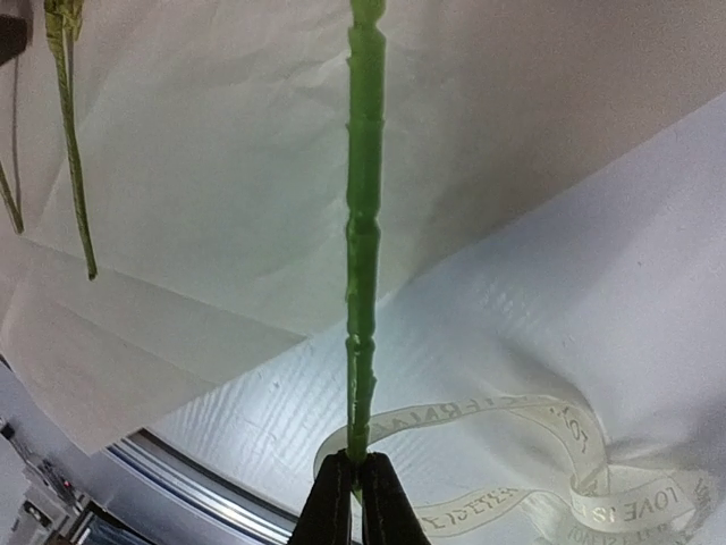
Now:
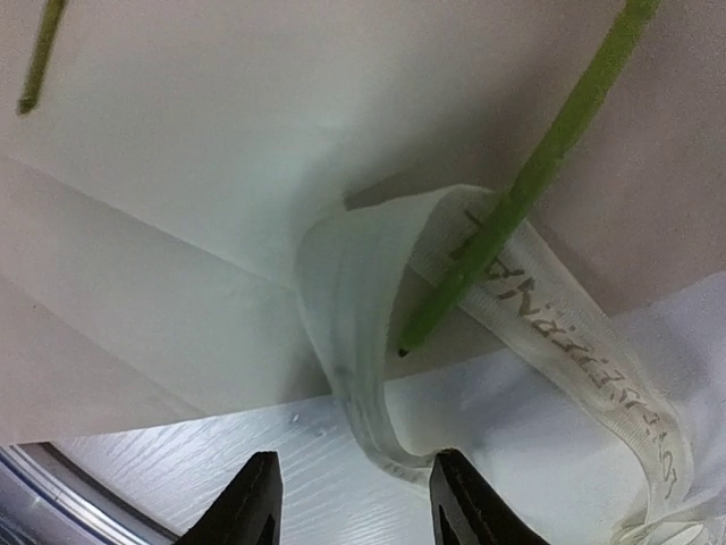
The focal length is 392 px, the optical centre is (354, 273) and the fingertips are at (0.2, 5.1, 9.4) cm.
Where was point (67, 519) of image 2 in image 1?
[191, 507]
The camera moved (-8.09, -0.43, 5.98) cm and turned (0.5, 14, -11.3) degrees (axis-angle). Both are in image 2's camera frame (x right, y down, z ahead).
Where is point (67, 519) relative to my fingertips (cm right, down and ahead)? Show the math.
Same point in image 1: (191, 507)
Lens distortion: too large to triangulate
Depth ≈ 19.2 cm
Right of the camera ≈ -21.0 cm
Down from the camera ≈ 18.0 cm
From the fingertips = (right, down, depth) - fingertips = (-21.0, 18.0, 19.2) - (0.2, 5.1, 9.4) = (-21.2, 12.9, 9.8) cm
Would the fingertips close on that exact spot? no
